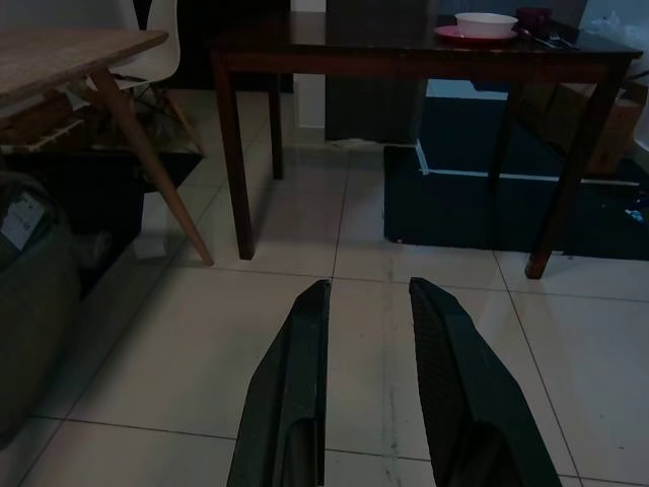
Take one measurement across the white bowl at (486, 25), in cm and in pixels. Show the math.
Real size ~ 12.4 cm
Edge pixels: (458, 23), (511, 27)
Apparent size = sqrt((511 - 458)**2 + (27 - 23)**2) = 53 px
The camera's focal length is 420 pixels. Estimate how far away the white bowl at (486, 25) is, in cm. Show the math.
Depth = focal length * real size / apparent size = 420 * 12.4 / 53 = 98.3 cm
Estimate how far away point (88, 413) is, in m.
0.909
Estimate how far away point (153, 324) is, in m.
1.119
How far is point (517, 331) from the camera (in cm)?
109.3
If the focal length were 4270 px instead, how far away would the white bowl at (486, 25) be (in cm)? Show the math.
Depth = focal length * real size / apparent size = 4270 * 12.4 / 53 = 999.0 cm
